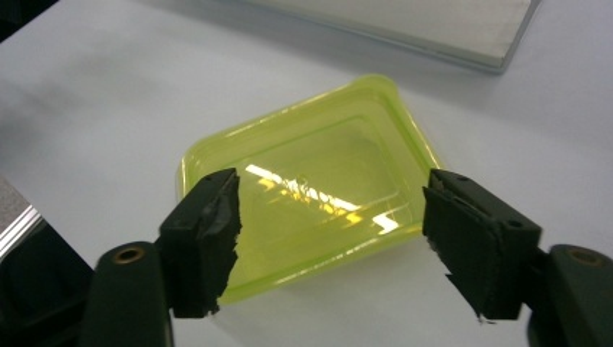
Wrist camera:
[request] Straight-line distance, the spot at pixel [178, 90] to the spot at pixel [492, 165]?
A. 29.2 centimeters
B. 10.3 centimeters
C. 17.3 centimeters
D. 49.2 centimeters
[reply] A. 29.2 centimeters
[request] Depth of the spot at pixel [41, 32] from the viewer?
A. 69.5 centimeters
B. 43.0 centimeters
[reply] B. 43.0 centimeters
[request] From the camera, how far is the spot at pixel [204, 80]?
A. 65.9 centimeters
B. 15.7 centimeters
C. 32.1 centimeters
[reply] C. 32.1 centimeters
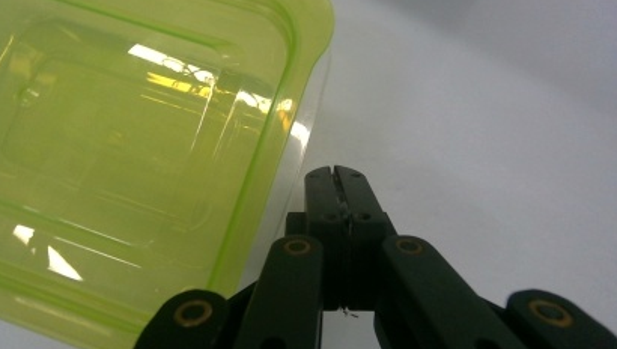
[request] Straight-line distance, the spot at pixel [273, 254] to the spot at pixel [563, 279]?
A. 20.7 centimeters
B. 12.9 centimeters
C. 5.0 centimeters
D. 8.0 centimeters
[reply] B. 12.9 centimeters
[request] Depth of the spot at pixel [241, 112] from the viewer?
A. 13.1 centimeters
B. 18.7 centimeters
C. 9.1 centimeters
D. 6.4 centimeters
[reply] A. 13.1 centimeters
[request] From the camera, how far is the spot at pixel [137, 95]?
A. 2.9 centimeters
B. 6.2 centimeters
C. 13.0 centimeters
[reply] C. 13.0 centimeters
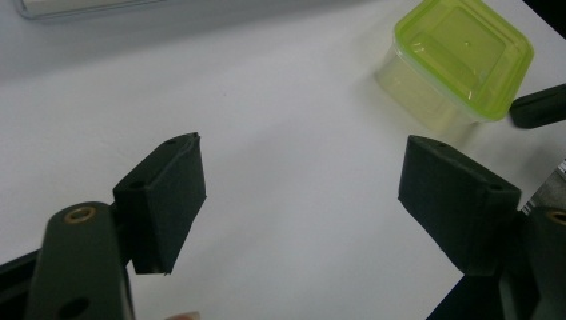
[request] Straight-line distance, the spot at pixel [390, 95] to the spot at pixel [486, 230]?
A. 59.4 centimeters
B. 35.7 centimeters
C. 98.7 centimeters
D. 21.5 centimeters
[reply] D. 21.5 centimeters
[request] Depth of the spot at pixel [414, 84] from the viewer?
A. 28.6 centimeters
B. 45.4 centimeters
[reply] A. 28.6 centimeters
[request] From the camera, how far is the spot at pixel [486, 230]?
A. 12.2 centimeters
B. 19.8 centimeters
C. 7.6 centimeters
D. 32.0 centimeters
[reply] C. 7.6 centimeters
